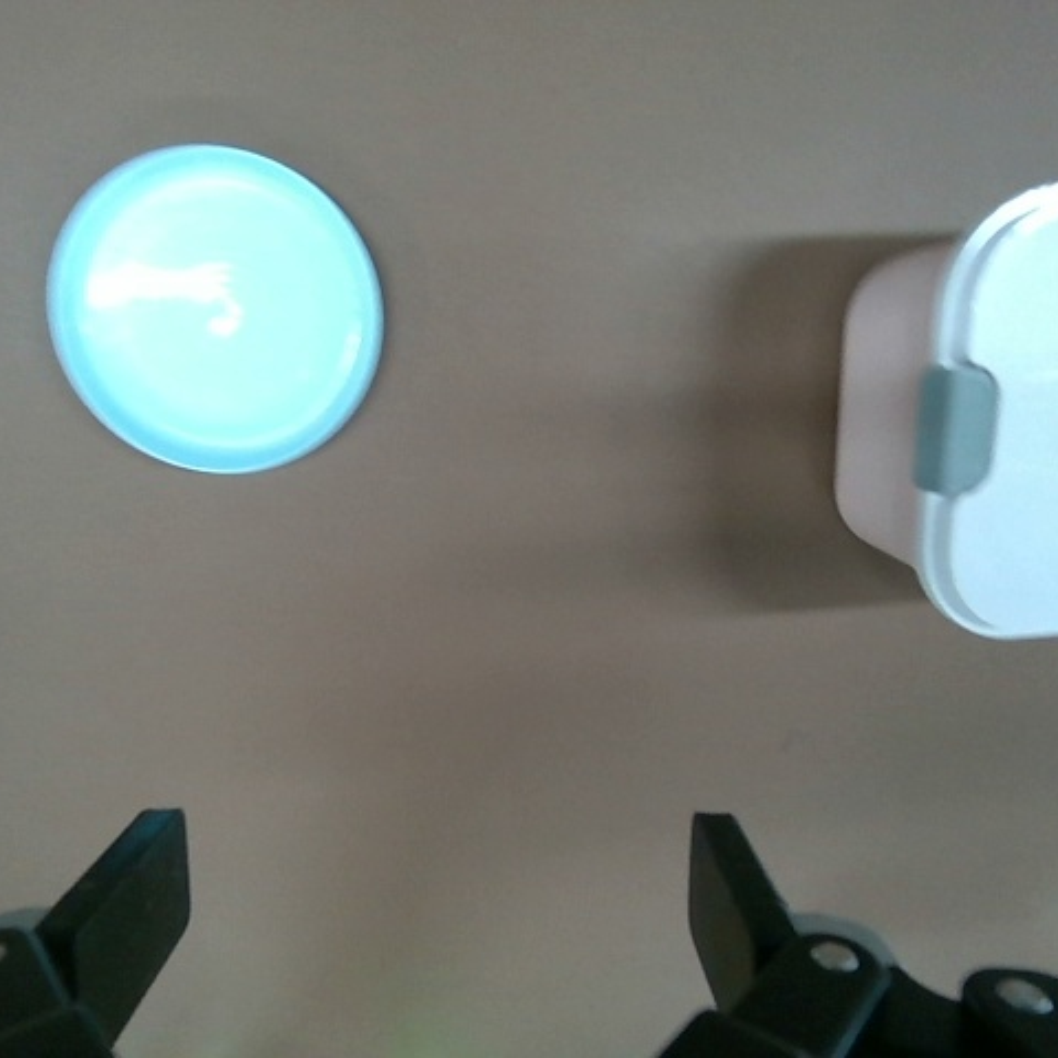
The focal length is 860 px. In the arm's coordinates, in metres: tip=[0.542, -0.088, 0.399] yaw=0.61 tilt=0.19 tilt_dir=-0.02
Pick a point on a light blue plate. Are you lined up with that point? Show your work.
Light blue plate: pixel (212, 285)
Going straight down, the gripper lands at: (382, 515)
Gap right in the image ~ -0.094 m
Gap up in the image ~ 0.144 m
Image right, in the arm's axes = (cos(yaw), sin(yaw)) = (cos(0.61), sin(0.61)) = (0.820, 0.573)
Image up, in the arm's axes = (-sin(yaw), cos(yaw)) = (-0.573, 0.820)
Move = gap right * image right + gap up * image up = -0.094 * (0.820, 0.573) + 0.144 * (-0.573, 0.820) = (-0.160, 0.064) m
New position = tip + move = (0.542, -0.088) + (-0.160, 0.064) = (0.382, -0.024) m
Distance to move = sqrt((-0.160)**2 + 0.064**2) = 0.172 m
Lined up (within 0.02 m)? 0.172 >= 0.02, so no
